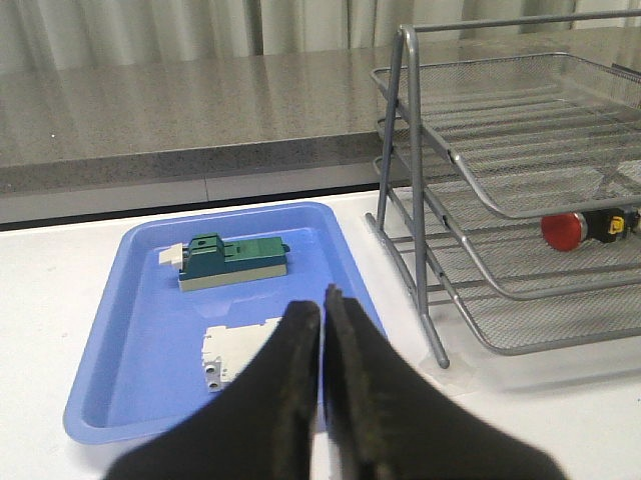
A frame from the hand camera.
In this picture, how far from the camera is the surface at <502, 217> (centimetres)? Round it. 35cm
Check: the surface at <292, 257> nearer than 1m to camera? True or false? True
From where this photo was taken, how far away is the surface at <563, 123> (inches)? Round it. 21in
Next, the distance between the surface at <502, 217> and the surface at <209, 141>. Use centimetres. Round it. 46cm
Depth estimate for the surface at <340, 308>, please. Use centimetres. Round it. 11cm
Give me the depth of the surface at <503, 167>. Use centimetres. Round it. 49cm
